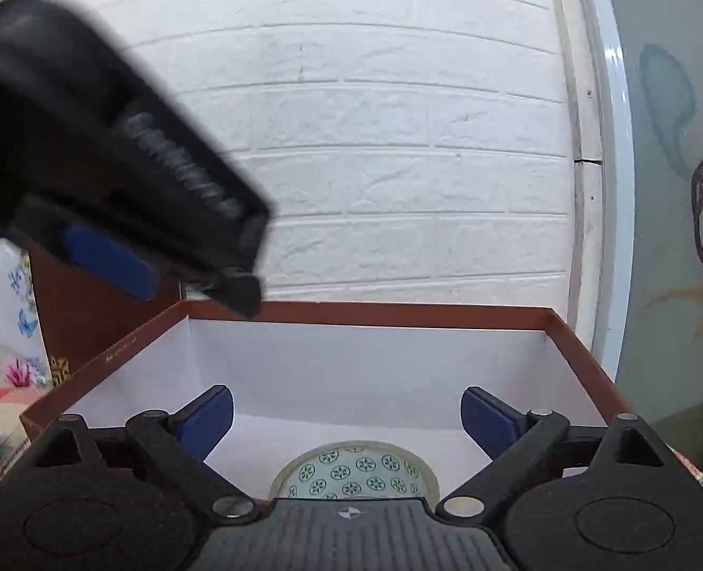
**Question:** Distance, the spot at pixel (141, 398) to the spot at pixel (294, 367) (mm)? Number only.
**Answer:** 121

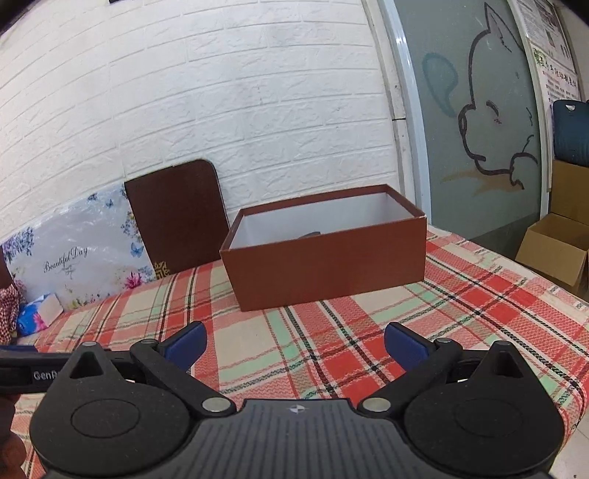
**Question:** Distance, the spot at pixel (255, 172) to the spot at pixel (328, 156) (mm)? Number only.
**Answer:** 188

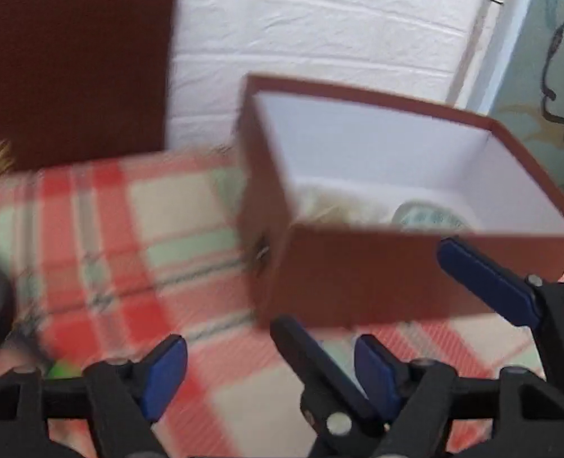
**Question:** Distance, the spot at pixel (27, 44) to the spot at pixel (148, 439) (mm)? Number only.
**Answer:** 370

